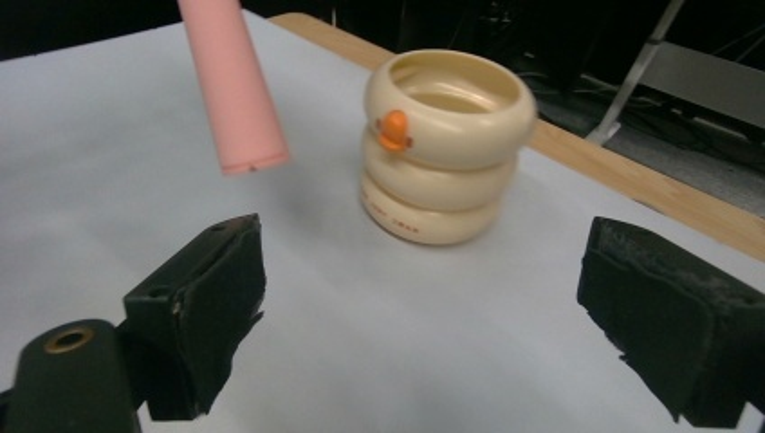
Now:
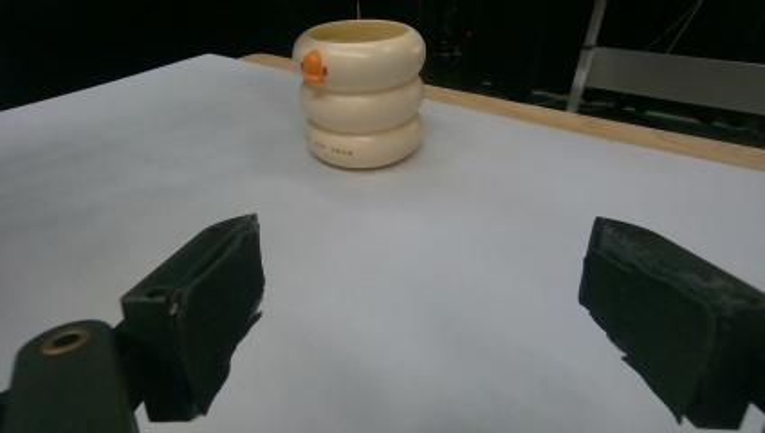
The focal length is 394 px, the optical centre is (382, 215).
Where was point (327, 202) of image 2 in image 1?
[378, 293]
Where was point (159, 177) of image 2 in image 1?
[176, 211]
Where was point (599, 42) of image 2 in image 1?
[669, 35]
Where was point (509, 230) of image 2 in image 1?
[598, 381]
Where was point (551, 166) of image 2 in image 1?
hidden
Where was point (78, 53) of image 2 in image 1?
out of view
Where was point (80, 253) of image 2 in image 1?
hidden
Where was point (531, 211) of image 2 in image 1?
hidden
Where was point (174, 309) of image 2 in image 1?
on the gripper
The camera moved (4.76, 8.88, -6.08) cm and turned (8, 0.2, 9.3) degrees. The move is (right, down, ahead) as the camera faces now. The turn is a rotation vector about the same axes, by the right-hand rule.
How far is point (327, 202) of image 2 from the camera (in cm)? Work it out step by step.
In image 1: (378, 293)
Lens distortion: small
Without the rotation = (378, 293) rotated by (-8, -0.2, -9.3) degrees = (394, 352)
Shift in y = 352 - 202 = 150 px
Pixels from centre = 352 - 215 = 137 px
Depth = (focal length × move down - pixels from centre × move ahead) / shift = (394 × 8.88 - 137 × (-6.08)) / 150 = (3498.72 - (-832.96)) / 150 = 4331.68 / 150 = 28.9 cm
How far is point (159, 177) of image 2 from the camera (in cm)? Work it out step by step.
In image 1: (176, 211)
Lens distortion: small
Without the rotation = (176, 211) rotated by (-8, -0.2, -9.3) degrees = (178, 300)
Shift in y = 300 - 177 = 123 px
Pixels from centre = 300 - 215 = 85 px
Depth = (focal length × move down - pixels from centre × move ahead) / shift = (394 × 8.88 - 85 × (-6.08)) / 123 = (3498.72 - (-516.8)) / 123 = 4015.52 / 123 = 32.6 cm
